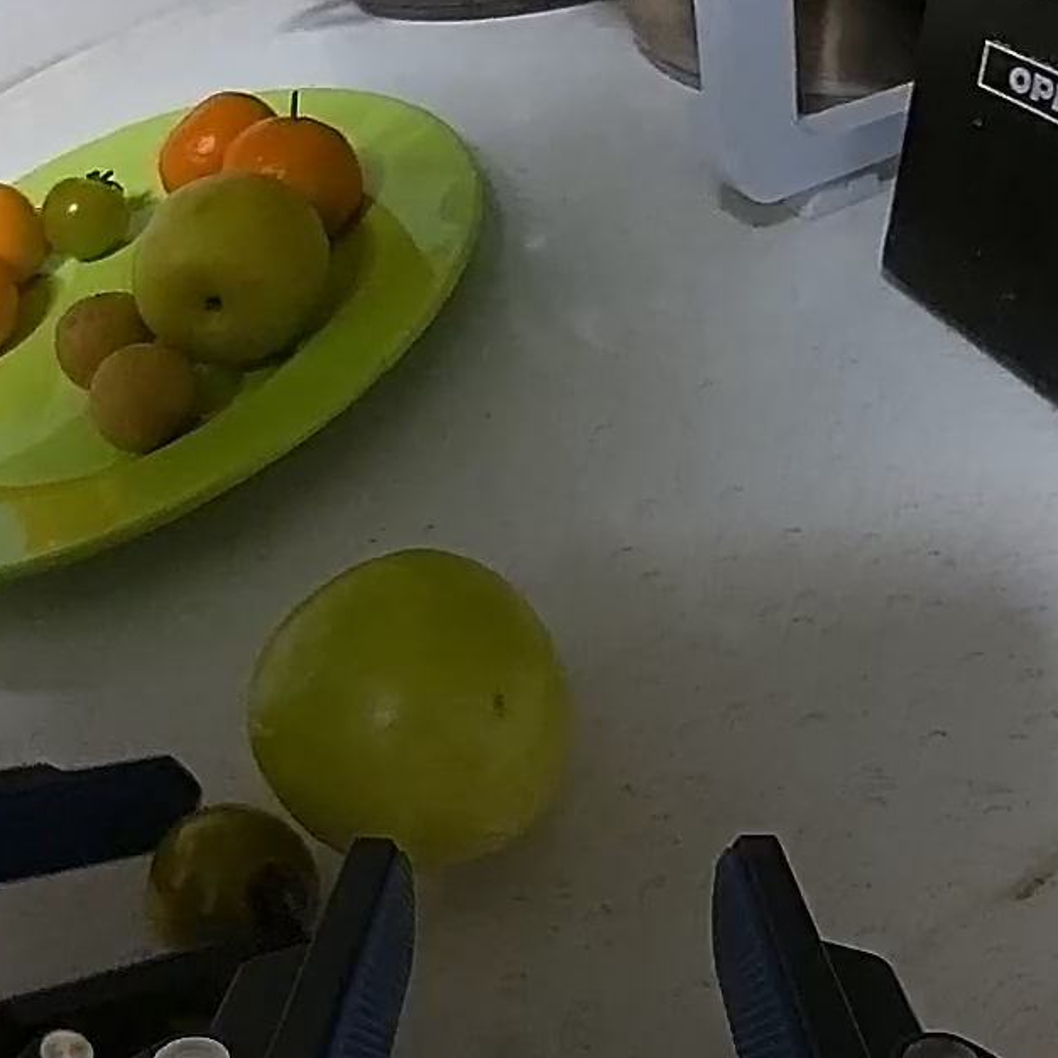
Give the position of the large green apple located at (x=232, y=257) in the camera frame (x right, y down, z forward), in cm.
Answer:
(-7.7, -7.5, 22.4)
